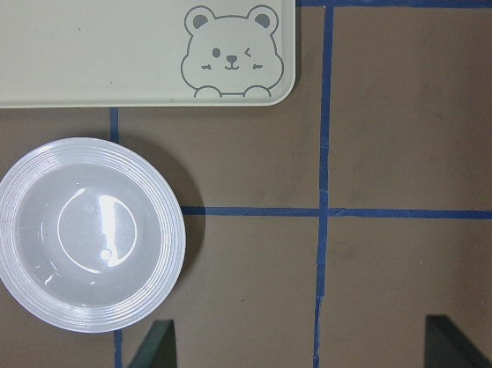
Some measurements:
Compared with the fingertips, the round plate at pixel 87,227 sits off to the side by 8.9 inches to the left.
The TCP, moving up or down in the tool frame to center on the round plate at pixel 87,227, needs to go 1.2 inches down.
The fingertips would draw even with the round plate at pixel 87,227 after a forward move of 12.7 inches.
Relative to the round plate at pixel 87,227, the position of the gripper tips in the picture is lower.
